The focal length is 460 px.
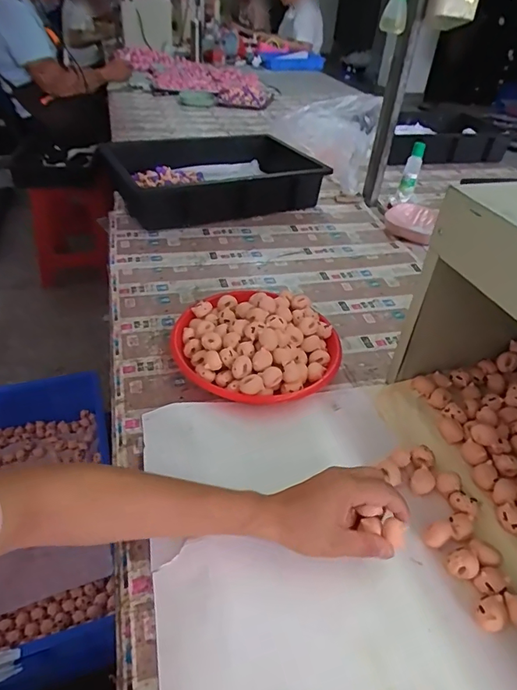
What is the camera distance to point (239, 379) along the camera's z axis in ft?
1.92

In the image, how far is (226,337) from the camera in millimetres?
630

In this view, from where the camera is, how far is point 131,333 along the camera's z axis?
0.69 metres

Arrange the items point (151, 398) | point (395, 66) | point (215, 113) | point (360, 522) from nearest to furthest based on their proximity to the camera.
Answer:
point (360, 522)
point (151, 398)
point (395, 66)
point (215, 113)

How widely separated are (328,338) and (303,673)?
409mm

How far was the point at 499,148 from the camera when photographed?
1.38 m

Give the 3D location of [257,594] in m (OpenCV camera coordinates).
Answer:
(-0.001, 0.220, 0.405)

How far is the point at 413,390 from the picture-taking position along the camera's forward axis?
617 mm

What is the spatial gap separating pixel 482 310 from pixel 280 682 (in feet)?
1.54

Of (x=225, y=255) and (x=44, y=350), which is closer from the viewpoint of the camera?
(x=225, y=255)

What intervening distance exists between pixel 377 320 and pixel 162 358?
356mm

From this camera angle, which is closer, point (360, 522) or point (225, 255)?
point (360, 522)

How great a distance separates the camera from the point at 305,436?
0.56 meters

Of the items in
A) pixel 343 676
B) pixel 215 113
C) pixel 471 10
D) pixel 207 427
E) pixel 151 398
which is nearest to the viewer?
pixel 343 676

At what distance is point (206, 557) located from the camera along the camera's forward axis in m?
0.43

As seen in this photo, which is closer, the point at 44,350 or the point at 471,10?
the point at 471,10

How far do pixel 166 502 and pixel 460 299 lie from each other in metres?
0.41

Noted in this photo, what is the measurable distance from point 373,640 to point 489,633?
10.4 cm

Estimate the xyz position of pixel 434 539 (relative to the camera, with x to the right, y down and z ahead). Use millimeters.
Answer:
(176, 195, 460)

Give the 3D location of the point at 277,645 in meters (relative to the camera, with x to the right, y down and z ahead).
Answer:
(0.016, 0.249, 0.381)

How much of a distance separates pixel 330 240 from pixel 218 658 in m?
0.78

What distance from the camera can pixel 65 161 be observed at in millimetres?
2006

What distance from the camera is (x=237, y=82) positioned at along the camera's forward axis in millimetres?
2461
